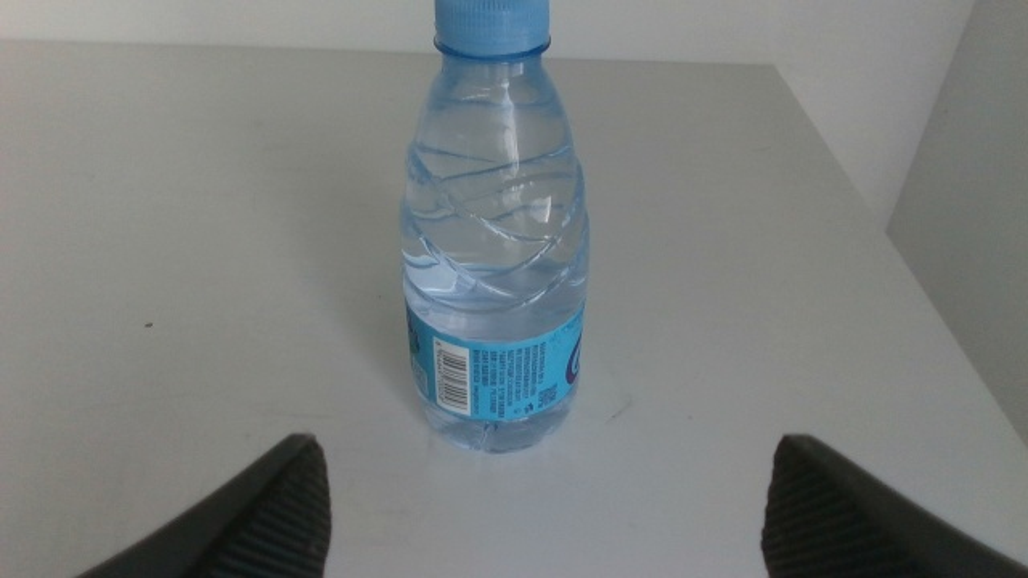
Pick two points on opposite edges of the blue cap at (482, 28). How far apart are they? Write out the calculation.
Real size ≈ 3.1 cm
Endpoints: (436, 28), (548, 28)
Size in the image = 548 − 436 = 112 px
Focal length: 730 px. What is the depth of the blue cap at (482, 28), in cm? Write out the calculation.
Depth = focal length × real size / size in the image = 730 × 3.1 / 112 = 20.2 cm
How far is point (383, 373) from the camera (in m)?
0.316
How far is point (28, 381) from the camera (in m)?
0.304
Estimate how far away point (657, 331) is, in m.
0.345
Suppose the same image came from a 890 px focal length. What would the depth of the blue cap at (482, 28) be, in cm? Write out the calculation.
Depth = focal length × real size / size in the image = 890 × 3.1 / 112 = 24.6 cm
